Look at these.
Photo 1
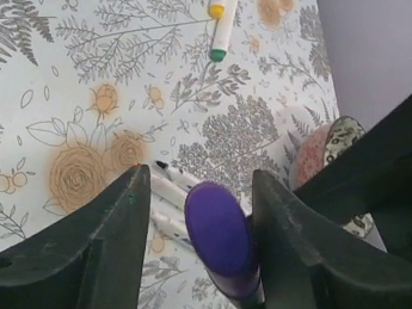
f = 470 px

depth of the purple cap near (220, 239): 0.120 metres
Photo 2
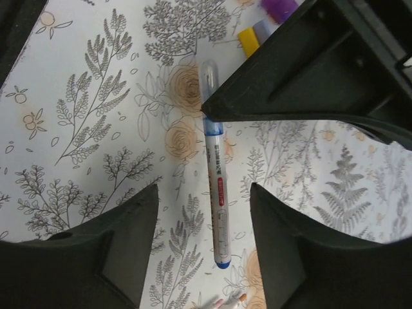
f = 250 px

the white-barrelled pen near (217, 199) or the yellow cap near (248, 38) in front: the white-barrelled pen
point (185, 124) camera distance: 0.196 metres
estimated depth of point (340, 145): 0.282 metres
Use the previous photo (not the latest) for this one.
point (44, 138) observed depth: 0.271 metres
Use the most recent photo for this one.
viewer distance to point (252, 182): 0.227 metres
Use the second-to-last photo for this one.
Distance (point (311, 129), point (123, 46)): 0.257 metres
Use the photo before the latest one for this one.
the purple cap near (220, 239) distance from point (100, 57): 0.216 metres
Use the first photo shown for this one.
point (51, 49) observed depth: 0.279 metres
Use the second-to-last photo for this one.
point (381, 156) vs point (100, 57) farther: point (100, 57)
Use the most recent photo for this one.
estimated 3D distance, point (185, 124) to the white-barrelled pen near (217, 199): 0.072 metres
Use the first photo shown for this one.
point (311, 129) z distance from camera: 0.506 metres
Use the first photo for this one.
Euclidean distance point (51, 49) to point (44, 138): 0.055 metres
